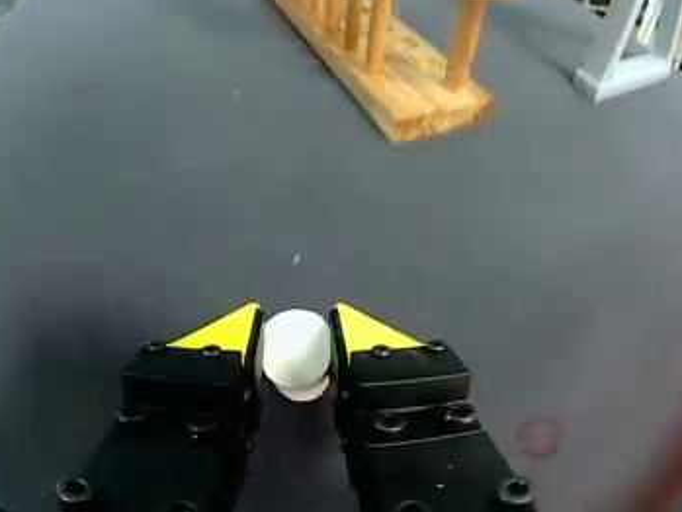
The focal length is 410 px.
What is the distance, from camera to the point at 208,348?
8.8 cm

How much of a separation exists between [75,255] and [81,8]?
333 mm

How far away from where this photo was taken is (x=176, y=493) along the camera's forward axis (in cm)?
5.8

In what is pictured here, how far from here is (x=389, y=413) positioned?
0.265 ft

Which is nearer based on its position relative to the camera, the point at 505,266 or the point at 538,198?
the point at 505,266

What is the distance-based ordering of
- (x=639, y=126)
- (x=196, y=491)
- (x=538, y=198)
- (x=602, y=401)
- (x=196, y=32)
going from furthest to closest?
(x=196, y=32) > (x=639, y=126) > (x=538, y=198) > (x=602, y=401) > (x=196, y=491)

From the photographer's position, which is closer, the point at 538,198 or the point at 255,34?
the point at 538,198

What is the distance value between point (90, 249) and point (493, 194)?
18.2 centimetres

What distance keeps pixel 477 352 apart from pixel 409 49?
0.194 metres

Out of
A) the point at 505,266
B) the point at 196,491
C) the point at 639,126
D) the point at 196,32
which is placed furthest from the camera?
the point at 196,32

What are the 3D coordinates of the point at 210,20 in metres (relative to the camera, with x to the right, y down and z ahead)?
(-0.106, -0.189, 0.284)

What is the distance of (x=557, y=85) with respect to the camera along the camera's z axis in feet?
0.838

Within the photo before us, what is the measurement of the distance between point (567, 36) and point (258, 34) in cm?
29.7

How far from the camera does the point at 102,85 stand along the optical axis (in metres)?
0.221

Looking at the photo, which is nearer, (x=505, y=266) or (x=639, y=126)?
(x=505, y=266)

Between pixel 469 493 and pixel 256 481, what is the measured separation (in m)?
0.073

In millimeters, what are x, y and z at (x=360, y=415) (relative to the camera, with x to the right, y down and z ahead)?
(5, 33, 81)

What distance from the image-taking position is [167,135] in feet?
0.641

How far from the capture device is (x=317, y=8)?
253 millimetres

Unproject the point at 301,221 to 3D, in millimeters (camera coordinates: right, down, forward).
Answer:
(-16, -14, 170)

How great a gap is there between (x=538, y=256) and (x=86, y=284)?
186mm

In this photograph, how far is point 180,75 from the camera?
0.757ft

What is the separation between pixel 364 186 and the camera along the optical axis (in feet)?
0.602
